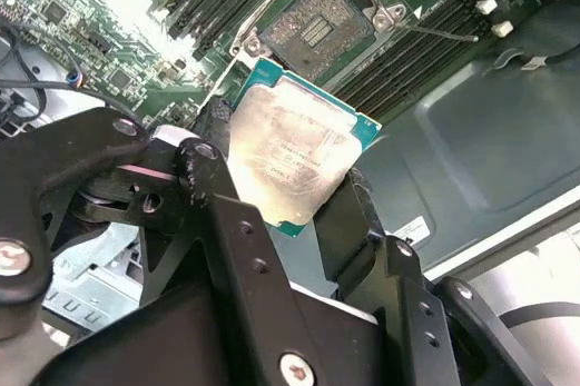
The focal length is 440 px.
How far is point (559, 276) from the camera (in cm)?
36.2
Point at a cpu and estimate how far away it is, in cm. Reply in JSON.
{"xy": [300, 157], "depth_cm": 14.3}
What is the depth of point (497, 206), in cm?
22.0
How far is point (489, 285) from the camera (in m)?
0.37
